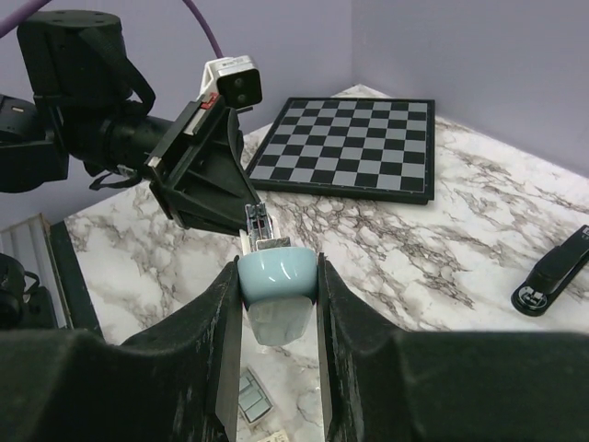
**Question:** which is deeper the spot at pixel (261, 282) or the spot at pixel (387, 149)
Tell me briefly.
**Answer:** I think the spot at pixel (387, 149).

**Question:** Work out how far the spot at pixel (352, 111) is from the camera's viewpoint. (in meters) Tell me briefly.
**Answer:** The depth is 0.746 m.

**Question:** I'd like the distance from the camera to the spot at pixel (511, 293). (in meters) Tell me briefly.
**Answer:** 0.433 m or so.

**Question:** So which is further, the spot at pixel (225, 412) or the spot at pixel (184, 123)? Tell me briefly.
**Answer:** Farther: the spot at pixel (184, 123)

**Question:** How far into the scene is the spot at pixel (437, 35), counting from the camera (meters)? Tell me briefly.
**Answer:** Its depth is about 0.667 m.

**Question:** how far the spot at pixel (511, 293) from the spot at pixel (225, 412)
(in meters) Tell me briefly.
**Answer:** About 0.434 m, straight-line.

